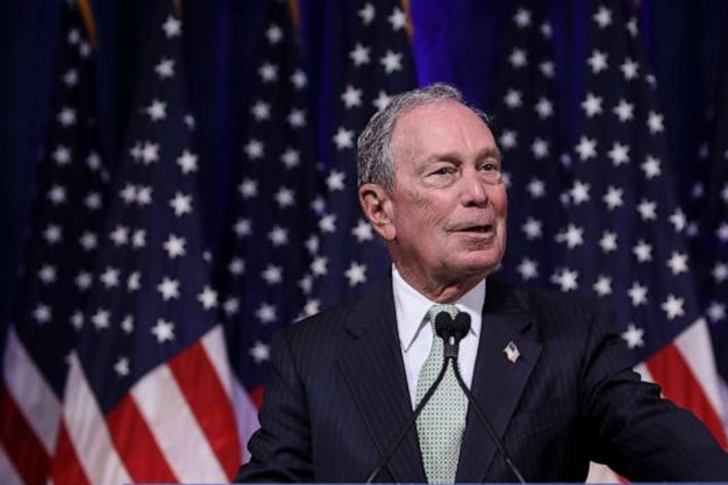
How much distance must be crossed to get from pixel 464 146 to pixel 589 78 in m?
2.87

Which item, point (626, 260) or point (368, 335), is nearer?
point (368, 335)

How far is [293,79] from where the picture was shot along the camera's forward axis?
5.75 meters

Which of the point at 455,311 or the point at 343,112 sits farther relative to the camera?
the point at 343,112

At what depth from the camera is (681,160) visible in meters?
5.94

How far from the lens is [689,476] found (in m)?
2.42

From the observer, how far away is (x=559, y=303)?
2.73 m

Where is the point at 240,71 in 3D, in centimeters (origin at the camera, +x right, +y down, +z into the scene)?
(-46, -64, 614)

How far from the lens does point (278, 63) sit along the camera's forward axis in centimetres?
577

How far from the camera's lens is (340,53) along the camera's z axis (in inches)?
235

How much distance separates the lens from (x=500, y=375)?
8.34ft

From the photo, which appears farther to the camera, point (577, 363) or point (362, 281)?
point (362, 281)

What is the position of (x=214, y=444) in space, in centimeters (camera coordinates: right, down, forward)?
(-48, 65, 528)

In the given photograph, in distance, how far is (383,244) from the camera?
527 centimetres

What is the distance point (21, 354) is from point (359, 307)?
3.28 m

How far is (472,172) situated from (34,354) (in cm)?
346

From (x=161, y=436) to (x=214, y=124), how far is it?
132 cm

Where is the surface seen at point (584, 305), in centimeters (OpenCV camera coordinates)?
(37, 11, 273)

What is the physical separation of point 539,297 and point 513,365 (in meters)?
0.22

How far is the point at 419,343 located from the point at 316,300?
2.66 m

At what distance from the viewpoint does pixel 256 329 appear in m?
5.78
